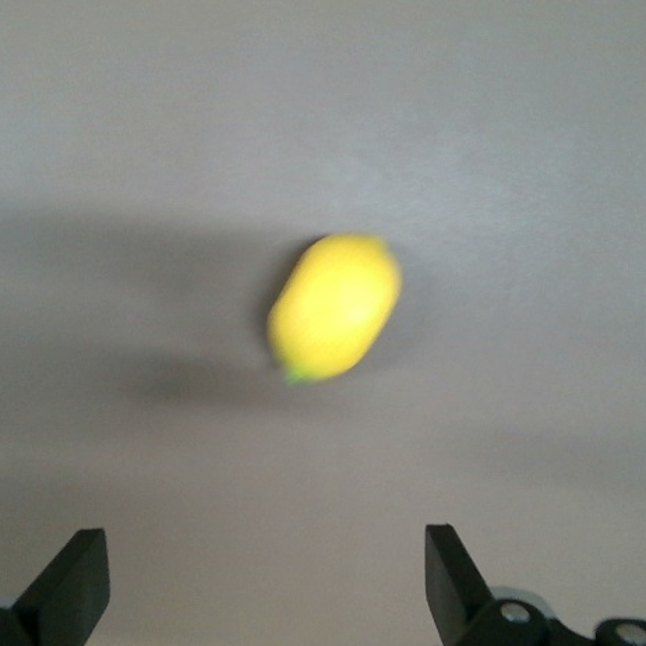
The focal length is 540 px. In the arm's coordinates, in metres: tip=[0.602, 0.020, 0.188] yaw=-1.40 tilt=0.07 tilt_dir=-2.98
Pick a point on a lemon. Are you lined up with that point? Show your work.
Lemon: pixel (332, 307)
Going straight down, the gripper lands at: (283, 374)
Offset right in the picture ≈ 0.027 m
Offset up in the picture ≈ 0.052 m
Picture right, in the arm's axes = (cos(yaw), sin(yaw)) = (cos(-1.40), sin(-1.40)) = (0.170, -0.985)
Picture up, in the arm's axes = (-sin(yaw), cos(yaw)) = (0.985, 0.170)
Move = offset right · picture right + offset up · picture up = 0.027 · (0.170, -0.985) + 0.052 · (0.985, 0.170) = (0.056, -0.018) m
Target = tip + move = (0.602, 0.020) + (0.056, -0.018) = (0.658, 0.002) m
Distance to move = √(0.056² + (-0.018)²) = 0.059 m
Lined up (within 0.02 m)? 0.059 ≥ 0.02, so no
